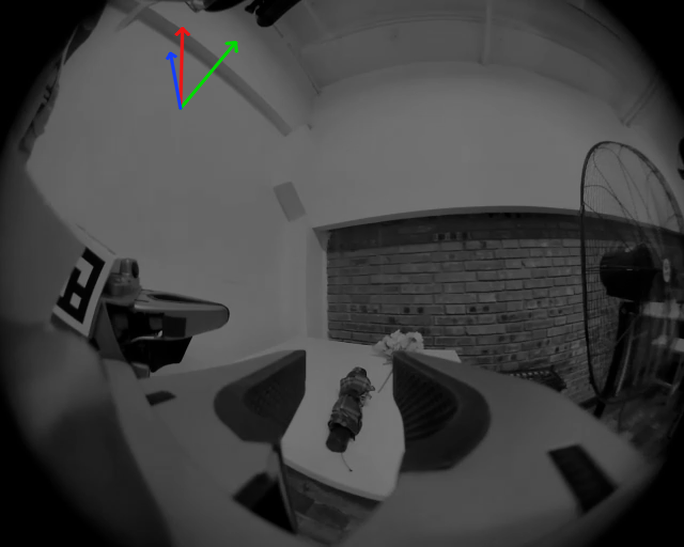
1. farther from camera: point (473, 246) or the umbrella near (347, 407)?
point (473, 246)
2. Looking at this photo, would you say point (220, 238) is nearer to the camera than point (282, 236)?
yes
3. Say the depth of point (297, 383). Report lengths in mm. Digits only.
97
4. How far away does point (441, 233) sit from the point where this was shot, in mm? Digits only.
843
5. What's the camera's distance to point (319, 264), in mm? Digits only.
1048
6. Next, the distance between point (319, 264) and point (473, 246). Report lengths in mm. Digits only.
952
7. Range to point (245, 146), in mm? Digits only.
663
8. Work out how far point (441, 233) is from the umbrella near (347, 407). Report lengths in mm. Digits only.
944
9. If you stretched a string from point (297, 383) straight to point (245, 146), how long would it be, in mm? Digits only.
1087
